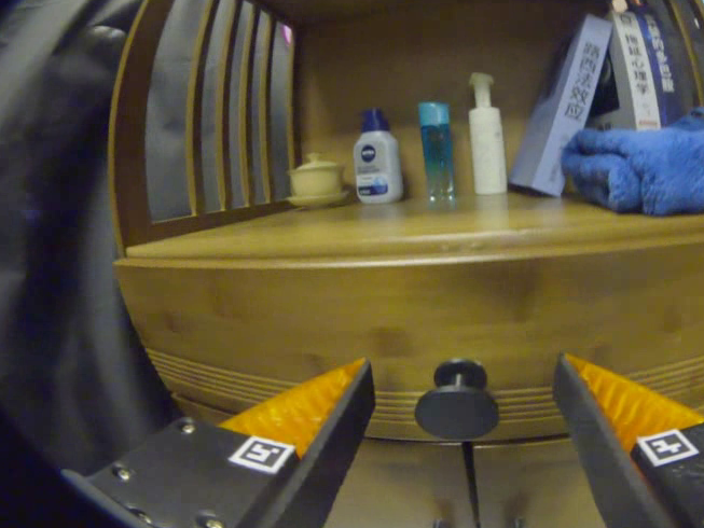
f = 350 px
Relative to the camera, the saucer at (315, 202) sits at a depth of 18.1 in.
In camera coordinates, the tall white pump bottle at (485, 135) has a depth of 15.7 in.
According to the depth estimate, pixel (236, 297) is 8.4 in from the camera.
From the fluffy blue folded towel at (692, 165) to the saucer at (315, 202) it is 16.4 in.
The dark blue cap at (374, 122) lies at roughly 16.6 in from the camera.
